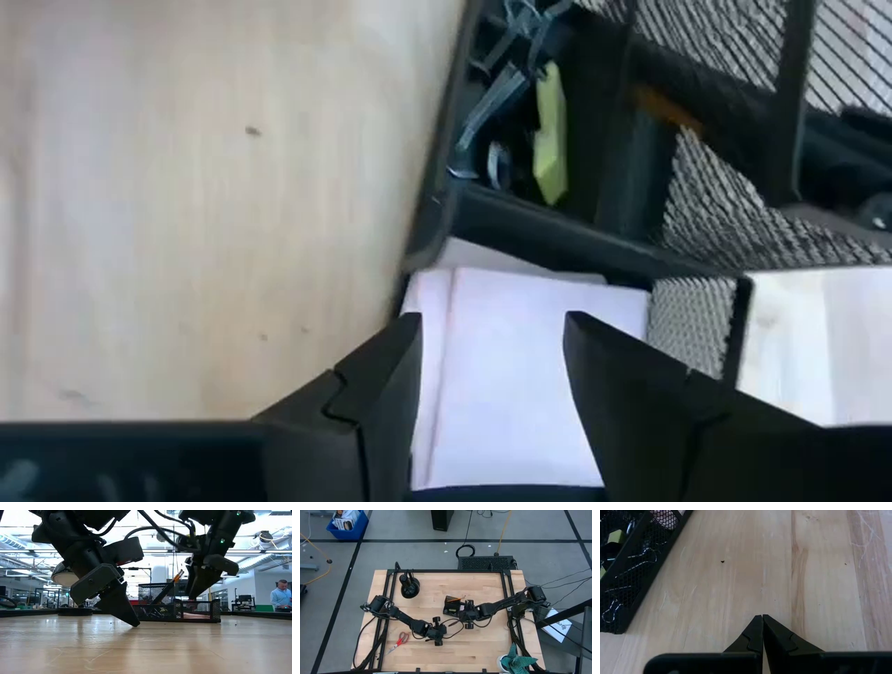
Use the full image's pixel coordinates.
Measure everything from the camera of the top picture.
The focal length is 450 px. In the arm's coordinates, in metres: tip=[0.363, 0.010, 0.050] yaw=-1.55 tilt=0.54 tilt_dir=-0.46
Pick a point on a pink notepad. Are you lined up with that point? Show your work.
Pink notepad: at (537, 354)
Going straight down, the gripper lands at: (432, 320)
Offset right in the picture ≈ 0.043 m
Offset up in the picture ≈ -0.013 m
Picture right, in the arm's axes = (cos(yaw), sin(yaw)) = (cos(-1.55), sin(-1.55)) = (0.021, -1.000)
Picture up, in the arm's axes = (-sin(yaw), cos(yaw)) = (1.000, 0.021)
Move = offset right × picture right + offset up × picture up = 0.043 × (0.021, -1.000) + (-0.013) × (1.000, 0.021) = (-0.012, -0.043) m
New position = tip + move = (0.363, 0.010) + (-0.012, -0.043) = (0.351, -0.033) m
Distance to move = √((-0.012)² + (-0.043)²) = 0.045 m
Lined up (within 0.02 m)? 0.045 ≥ 0.02, so no
